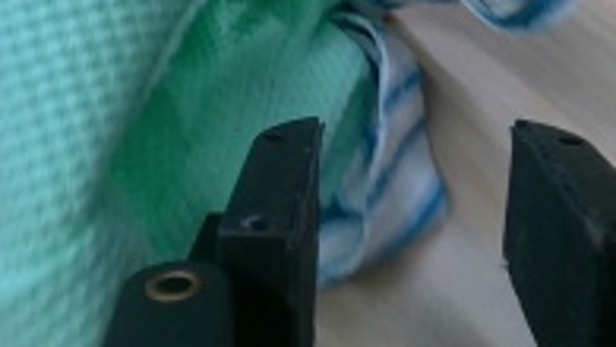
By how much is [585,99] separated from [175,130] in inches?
3.70

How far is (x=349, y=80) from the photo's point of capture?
0.419ft

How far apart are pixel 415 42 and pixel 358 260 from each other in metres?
0.06

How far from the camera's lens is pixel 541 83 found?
15.9cm

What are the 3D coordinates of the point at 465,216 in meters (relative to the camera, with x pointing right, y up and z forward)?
(0.034, -0.009, 0.147)

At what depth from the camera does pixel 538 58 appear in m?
0.16

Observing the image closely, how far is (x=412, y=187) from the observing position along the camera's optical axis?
144mm

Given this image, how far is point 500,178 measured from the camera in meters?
0.15

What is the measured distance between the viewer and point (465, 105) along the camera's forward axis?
0.16 metres

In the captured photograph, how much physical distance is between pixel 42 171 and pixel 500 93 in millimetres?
104

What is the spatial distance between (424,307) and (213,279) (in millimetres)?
77

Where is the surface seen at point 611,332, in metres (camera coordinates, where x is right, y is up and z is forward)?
(0.032, -0.016, 0.071)

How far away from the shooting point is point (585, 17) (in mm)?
166

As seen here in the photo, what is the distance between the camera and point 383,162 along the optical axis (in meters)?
0.13

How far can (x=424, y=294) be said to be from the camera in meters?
0.14

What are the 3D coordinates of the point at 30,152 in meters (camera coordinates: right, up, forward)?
(-0.042, 0.003, 0.108)
